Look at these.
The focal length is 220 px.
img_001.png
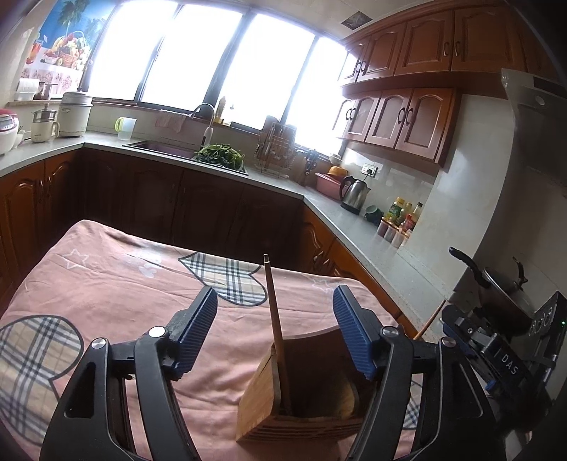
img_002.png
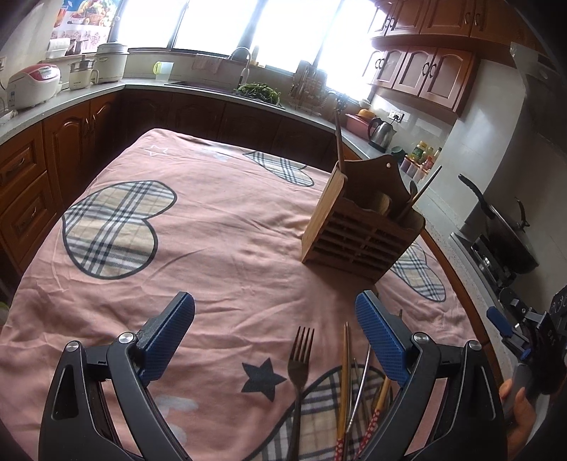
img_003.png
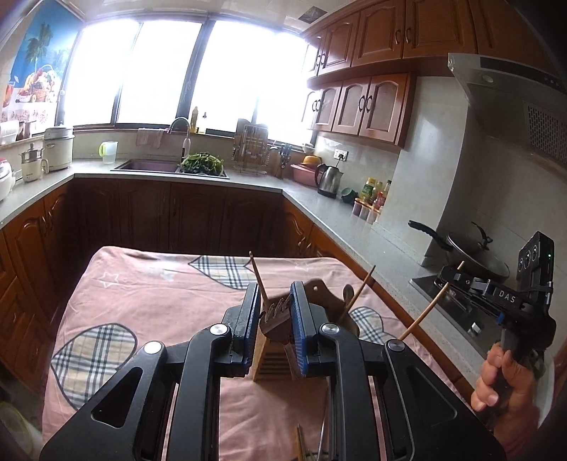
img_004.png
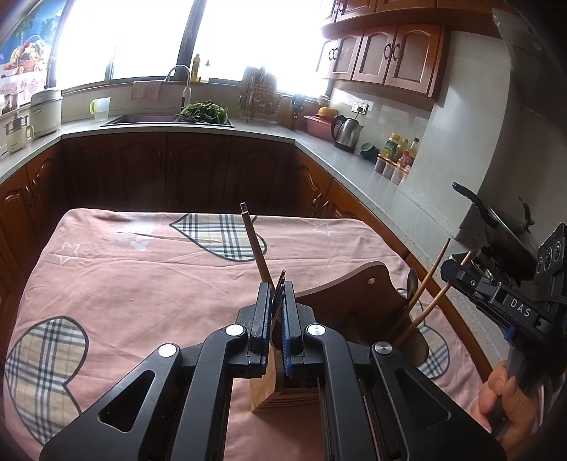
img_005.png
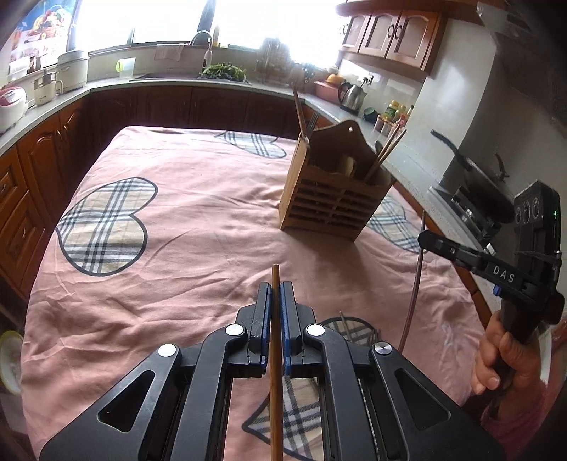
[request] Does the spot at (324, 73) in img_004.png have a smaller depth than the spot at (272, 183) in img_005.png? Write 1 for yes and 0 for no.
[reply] 0
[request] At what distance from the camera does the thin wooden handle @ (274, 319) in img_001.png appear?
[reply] 16.0 cm.
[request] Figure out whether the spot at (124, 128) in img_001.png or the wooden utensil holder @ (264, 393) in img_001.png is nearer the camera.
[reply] The wooden utensil holder @ (264, 393) in img_001.png.
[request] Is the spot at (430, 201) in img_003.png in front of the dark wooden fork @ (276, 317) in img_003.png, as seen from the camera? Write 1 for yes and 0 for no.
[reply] 0
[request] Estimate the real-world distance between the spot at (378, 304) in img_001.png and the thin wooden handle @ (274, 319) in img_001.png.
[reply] 49.1 cm.
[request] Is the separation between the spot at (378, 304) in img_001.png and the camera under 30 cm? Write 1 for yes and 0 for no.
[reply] 0
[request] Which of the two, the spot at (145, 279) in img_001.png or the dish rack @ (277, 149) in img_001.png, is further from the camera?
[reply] The dish rack @ (277, 149) in img_001.png.
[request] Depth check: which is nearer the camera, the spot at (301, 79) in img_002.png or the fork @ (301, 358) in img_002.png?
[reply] The fork @ (301, 358) in img_002.png.
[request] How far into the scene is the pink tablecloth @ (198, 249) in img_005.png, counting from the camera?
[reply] 27.5 cm.
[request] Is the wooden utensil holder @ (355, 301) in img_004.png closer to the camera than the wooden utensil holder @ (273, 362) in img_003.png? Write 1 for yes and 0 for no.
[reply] 1
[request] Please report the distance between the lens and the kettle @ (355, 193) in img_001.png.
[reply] 138.7 cm.
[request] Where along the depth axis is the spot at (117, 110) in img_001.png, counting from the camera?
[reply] 124.3 cm.
